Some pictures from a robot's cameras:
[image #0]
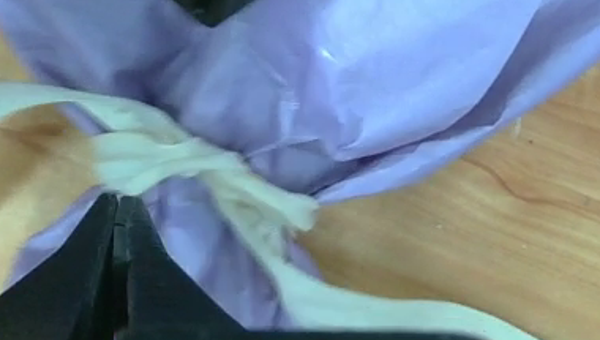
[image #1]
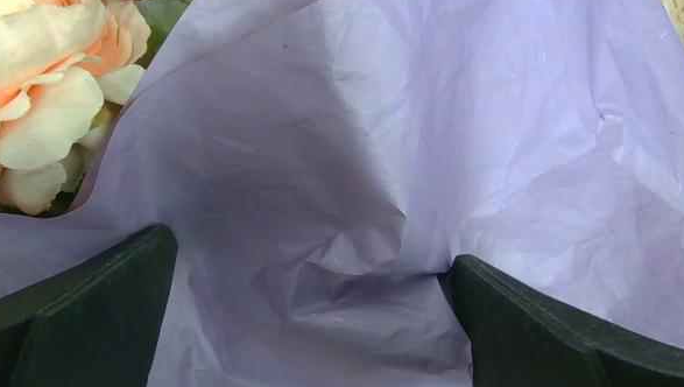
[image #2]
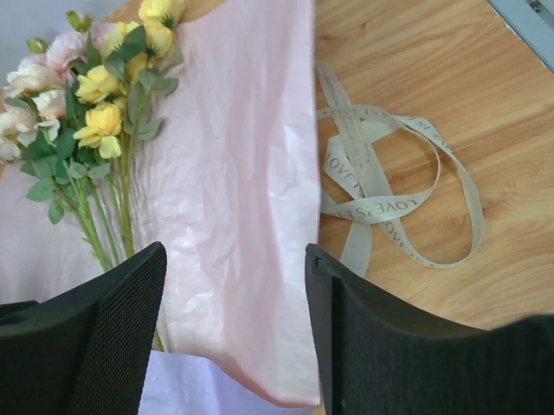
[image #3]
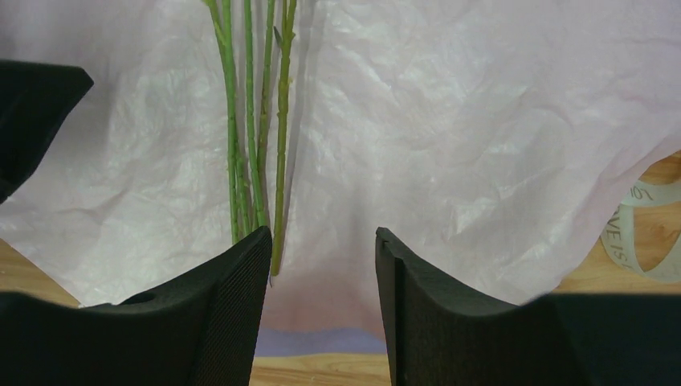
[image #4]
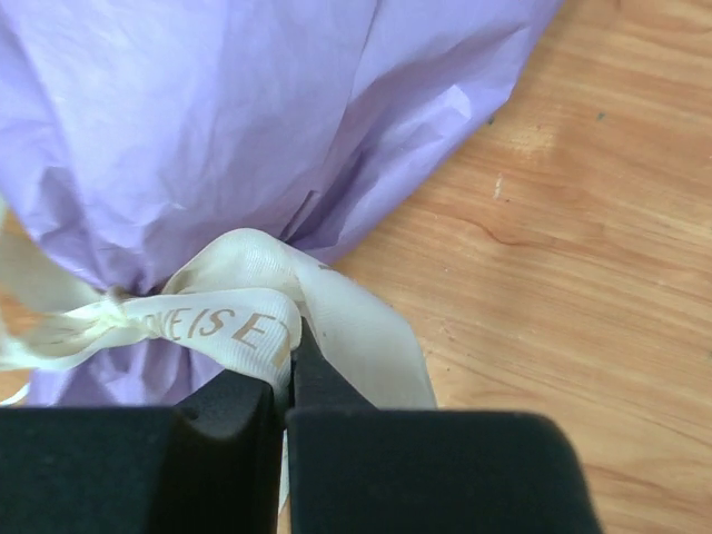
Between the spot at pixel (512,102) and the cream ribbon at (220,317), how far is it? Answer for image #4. Around 0.160 meters
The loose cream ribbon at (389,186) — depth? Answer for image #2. Around 0.328 meters
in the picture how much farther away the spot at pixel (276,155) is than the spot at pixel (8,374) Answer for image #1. Around 0.046 meters
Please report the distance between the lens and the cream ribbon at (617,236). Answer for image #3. Around 0.238 meters
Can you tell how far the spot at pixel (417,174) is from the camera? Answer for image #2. Around 0.326 meters
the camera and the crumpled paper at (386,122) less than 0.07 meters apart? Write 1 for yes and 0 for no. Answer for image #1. 0
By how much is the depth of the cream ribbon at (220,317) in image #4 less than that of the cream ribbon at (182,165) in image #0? 0.061 meters
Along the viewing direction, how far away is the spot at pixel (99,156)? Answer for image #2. Around 0.417 meters
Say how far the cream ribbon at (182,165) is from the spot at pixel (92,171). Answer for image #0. Around 0.052 meters
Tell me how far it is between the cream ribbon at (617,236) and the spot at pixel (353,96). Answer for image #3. Around 0.209 meters
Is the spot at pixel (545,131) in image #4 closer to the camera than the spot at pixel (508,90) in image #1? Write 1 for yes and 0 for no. 0
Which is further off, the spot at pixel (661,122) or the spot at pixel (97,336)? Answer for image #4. The spot at pixel (661,122)
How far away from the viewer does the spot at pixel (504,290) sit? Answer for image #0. Around 0.241 meters
